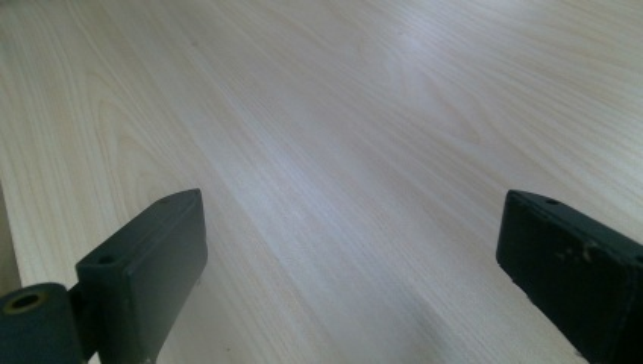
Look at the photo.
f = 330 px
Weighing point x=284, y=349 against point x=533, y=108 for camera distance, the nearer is point x=284, y=349.
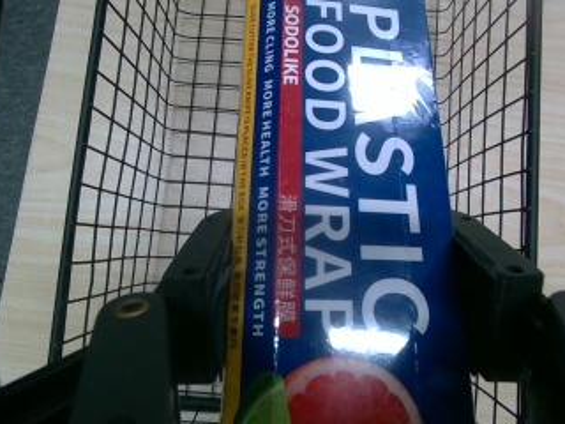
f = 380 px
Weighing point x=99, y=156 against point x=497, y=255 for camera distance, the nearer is point x=497, y=255.
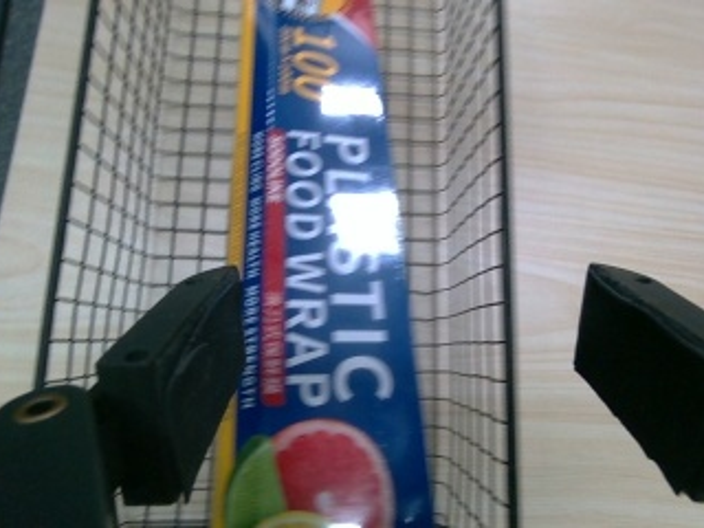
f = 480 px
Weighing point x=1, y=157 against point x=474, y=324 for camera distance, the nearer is point x=474, y=324.
